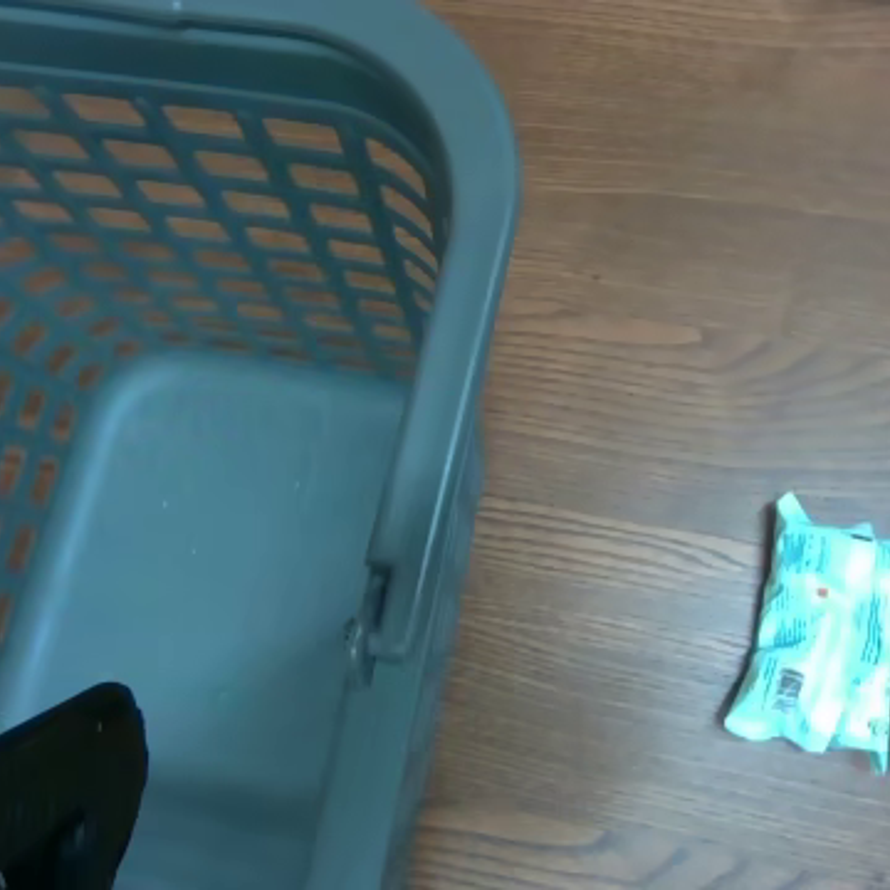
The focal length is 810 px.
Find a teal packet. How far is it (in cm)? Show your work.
Location: (814, 695)
Endpoints: (805, 747), (858, 528)
Size in the image = sqrt((858 - 805)^2 + (747 - 528)^2) = 225 px
Physical size ≈ 11.3 cm
Distance from the camera = focal length * physical size / size in the image = 810 * 11.3 / 225 = 40.7 cm
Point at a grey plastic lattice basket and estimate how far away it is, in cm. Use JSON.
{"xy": [139, 213], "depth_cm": 32.0}
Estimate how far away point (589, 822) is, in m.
0.42
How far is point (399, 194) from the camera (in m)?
0.29
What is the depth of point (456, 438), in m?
0.18
